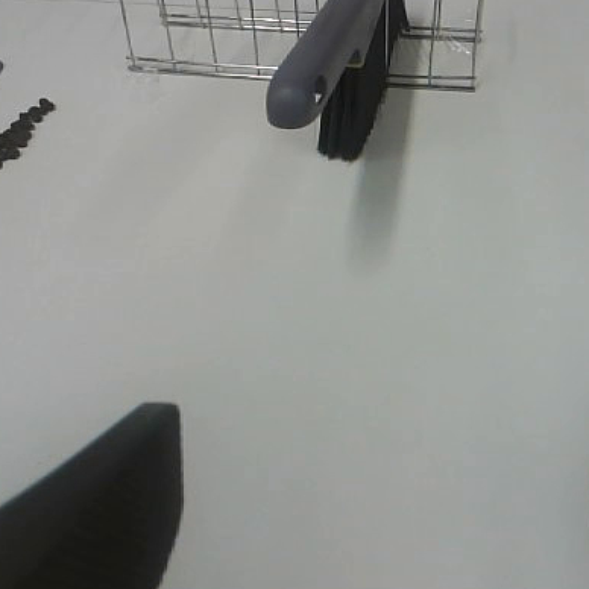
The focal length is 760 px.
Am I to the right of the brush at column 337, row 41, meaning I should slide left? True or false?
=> True.
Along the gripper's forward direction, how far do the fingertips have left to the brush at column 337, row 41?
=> 37.5cm.
